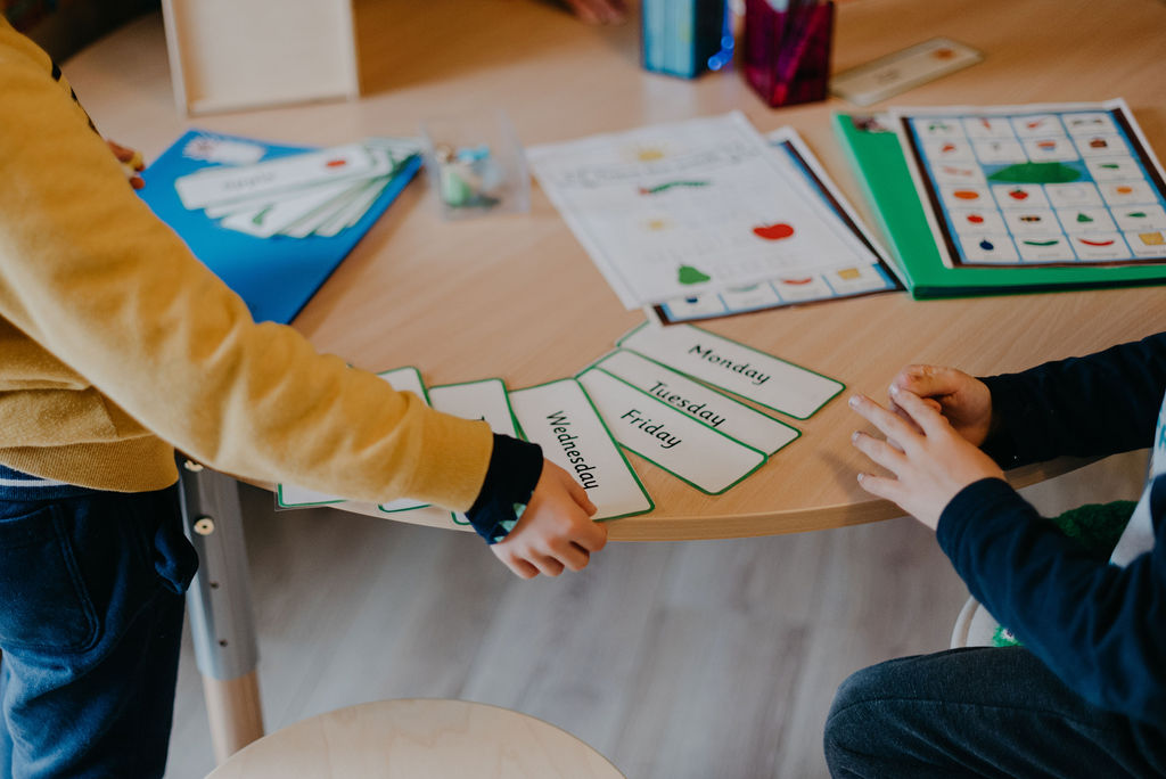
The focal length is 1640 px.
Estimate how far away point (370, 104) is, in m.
1.677
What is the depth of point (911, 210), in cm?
143.4
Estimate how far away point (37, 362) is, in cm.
113.3
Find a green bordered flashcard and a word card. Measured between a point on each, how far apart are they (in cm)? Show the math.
Green bordered flashcard: at (735, 368), depth ≈ 128.4 cm
Word card: at (297, 189), depth ≈ 150.0 cm
Gap across the image ≈ 41.6 cm
Depth gap = 150.0 - 128.4 = 21.6 cm
Total distance = sqrt(gap across the image^2 + depth gap^2) = sqrt(41.6^2 + 21.6^2) = 46.9 cm
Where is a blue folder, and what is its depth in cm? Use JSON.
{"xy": [253, 255], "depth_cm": 140.9}
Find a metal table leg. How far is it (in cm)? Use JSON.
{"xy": [223, 609], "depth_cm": 140.6}
